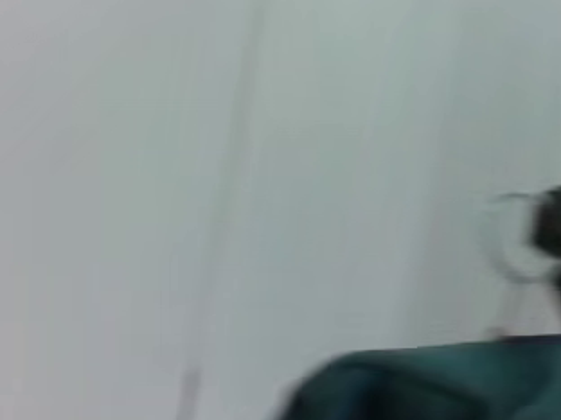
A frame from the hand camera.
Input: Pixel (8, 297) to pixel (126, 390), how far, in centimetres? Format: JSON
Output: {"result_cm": 11.7}
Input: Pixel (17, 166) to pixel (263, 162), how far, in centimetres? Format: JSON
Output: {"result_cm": 21.4}
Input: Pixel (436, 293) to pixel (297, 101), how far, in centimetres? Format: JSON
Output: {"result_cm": 30.1}
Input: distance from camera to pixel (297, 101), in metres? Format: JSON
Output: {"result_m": 0.754}
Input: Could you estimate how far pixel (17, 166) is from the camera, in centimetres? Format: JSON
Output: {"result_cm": 55.2}
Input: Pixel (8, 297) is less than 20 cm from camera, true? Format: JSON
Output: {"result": false}
